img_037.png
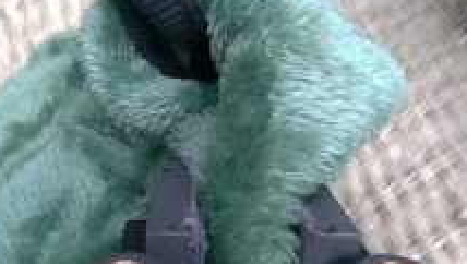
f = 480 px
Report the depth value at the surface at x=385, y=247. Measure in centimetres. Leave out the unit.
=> 19.8
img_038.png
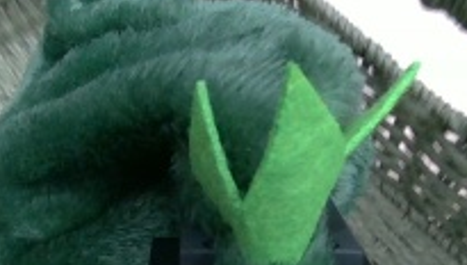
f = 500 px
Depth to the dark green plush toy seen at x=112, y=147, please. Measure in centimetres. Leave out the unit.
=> 10.0
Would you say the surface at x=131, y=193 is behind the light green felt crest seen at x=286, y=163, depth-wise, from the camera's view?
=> yes
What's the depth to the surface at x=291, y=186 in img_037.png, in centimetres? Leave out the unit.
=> 8.6
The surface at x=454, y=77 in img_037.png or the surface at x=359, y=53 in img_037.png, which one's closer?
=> surface at x=359, y=53 in img_037.png
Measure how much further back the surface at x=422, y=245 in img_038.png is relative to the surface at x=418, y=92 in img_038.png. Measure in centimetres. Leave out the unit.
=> 3.7
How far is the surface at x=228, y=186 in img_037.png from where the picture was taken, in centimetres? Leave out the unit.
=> 9.0
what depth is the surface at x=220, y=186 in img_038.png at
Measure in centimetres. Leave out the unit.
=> 8.2
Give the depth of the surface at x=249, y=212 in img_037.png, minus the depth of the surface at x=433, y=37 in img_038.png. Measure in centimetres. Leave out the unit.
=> -18.6
